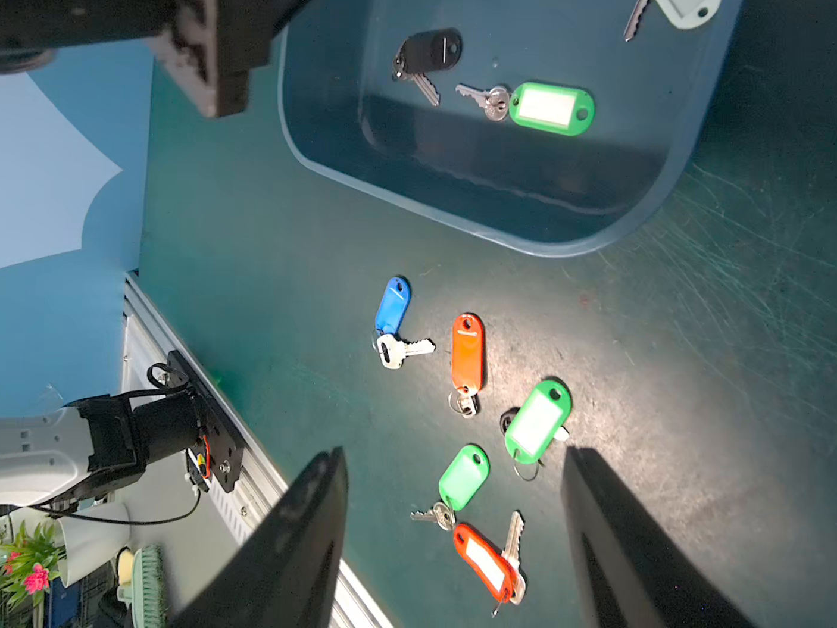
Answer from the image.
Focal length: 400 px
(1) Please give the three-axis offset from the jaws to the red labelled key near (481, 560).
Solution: right: 20 millimeters, down: 192 millimeters and forward: 89 millimeters
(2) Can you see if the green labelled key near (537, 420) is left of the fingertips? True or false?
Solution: false
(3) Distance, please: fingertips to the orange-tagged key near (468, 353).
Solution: 164 millimeters
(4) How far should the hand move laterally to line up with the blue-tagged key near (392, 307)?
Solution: left: 43 millimeters
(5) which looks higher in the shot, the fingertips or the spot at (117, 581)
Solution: the fingertips
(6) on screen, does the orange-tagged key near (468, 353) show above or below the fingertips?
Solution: above
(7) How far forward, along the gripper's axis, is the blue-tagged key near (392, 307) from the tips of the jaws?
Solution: 189 millimeters
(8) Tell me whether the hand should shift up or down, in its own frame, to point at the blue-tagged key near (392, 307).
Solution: down
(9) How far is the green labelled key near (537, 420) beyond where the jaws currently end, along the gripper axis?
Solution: 104 millimeters
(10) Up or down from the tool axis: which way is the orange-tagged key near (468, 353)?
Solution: down
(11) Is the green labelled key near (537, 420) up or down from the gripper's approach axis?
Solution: down
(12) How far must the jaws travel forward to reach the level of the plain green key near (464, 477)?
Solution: 116 millimeters
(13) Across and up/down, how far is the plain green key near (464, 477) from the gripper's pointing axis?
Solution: right: 9 millimeters and down: 152 millimeters
